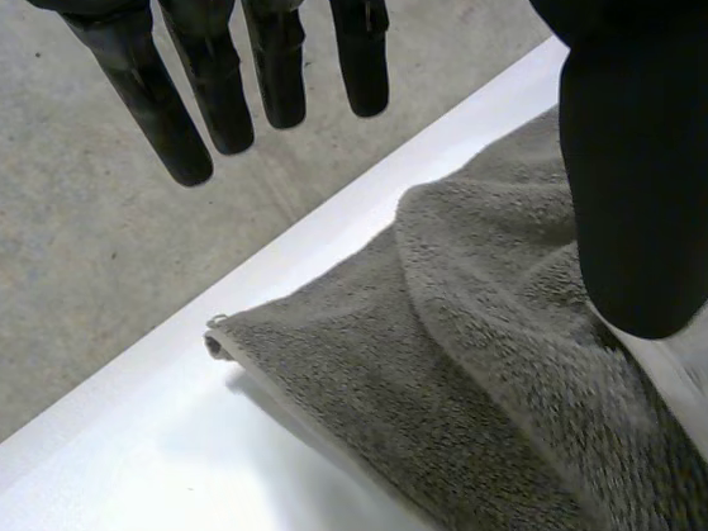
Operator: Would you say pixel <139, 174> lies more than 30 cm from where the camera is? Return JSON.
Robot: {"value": true}
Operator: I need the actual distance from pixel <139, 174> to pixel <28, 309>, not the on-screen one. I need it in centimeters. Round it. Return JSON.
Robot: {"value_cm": 20}
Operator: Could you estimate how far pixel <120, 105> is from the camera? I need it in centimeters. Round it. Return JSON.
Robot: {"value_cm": 58}
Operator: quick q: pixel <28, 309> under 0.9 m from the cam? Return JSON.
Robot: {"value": true}
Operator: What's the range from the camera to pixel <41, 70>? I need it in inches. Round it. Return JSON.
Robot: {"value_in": 21}
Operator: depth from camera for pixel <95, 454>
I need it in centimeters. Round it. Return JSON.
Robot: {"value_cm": 39}
